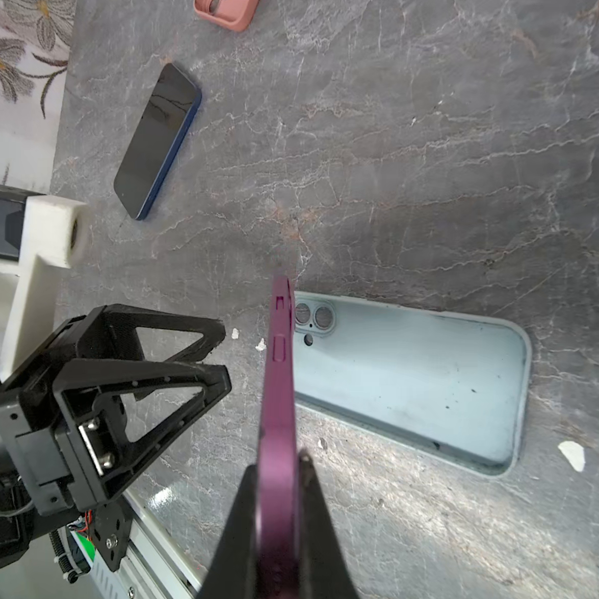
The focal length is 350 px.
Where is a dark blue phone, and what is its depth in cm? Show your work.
Position in the image: (157, 141)
Edge pixels: (126, 210), (186, 75)
Size in pixels = √((186 - 126)² + (210 - 75)²) = 148 px
Actual size ≈ 14.7 cm
Depth = focal length · actual size / size in pixels = 350 · 14.7 / 148 = 34.8 cm
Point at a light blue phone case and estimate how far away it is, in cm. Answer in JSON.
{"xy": [412, 375], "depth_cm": 20.3}
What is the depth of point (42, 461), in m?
0.161
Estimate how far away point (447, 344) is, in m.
0.192
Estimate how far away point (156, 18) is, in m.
0.389
